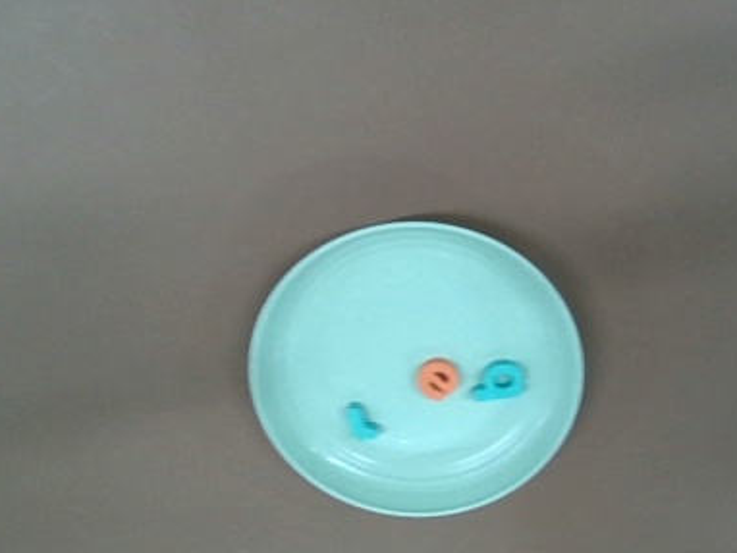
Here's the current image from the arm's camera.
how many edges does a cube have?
A cube has 12 edges.
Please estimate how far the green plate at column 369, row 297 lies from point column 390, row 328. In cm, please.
2.4
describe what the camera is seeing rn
A round plate sits on a plain brownish-grey surface with three small letter-shaped pieces on it.
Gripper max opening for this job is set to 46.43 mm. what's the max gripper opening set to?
The max gripper opening is set to 46.43 mm.
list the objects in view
a plate, three small letter-shaped pieces
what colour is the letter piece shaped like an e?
orange
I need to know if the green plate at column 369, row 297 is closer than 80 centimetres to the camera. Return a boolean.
True
